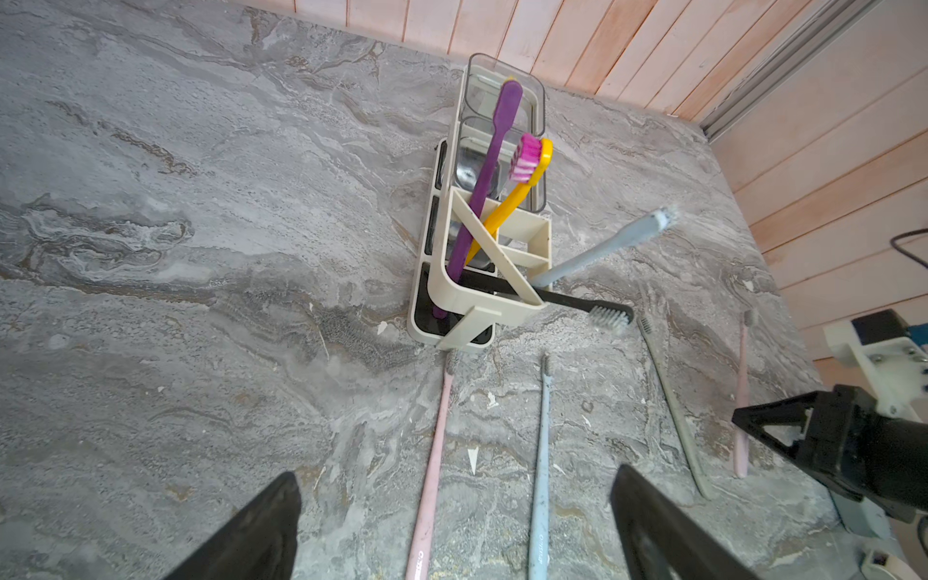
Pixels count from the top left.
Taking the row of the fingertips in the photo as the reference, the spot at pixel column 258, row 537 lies below it.
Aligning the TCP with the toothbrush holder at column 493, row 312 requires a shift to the right.
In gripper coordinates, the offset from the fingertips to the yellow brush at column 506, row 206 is 1 inch to the right, 2 inches up and 5 inches forward.
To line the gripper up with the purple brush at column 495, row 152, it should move 1 inch to the right and 3 inches up.
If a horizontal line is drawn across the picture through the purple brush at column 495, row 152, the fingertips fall below it.
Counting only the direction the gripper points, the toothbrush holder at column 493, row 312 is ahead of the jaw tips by 5 inches.
